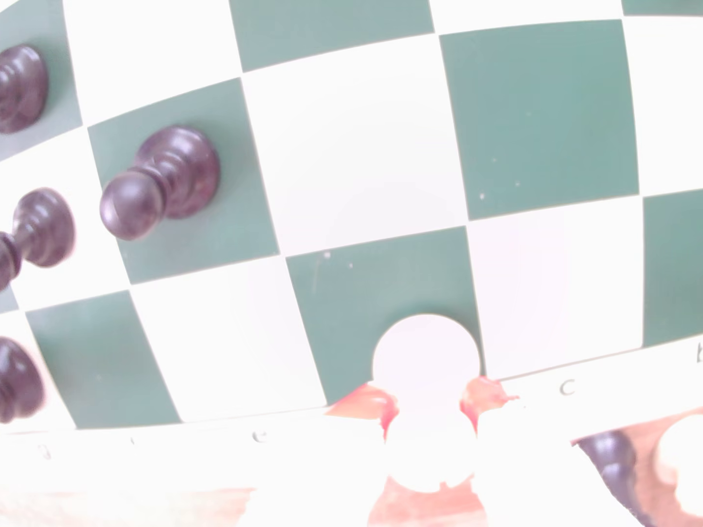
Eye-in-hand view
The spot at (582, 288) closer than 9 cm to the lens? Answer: no
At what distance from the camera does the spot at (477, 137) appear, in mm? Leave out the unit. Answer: 111
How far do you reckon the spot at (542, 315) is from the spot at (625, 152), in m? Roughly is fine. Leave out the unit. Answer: 0.04
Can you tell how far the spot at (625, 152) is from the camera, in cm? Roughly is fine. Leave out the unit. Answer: 11
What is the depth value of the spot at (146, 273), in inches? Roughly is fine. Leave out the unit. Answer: 5
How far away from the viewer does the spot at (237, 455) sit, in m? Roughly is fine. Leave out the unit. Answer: 0.14
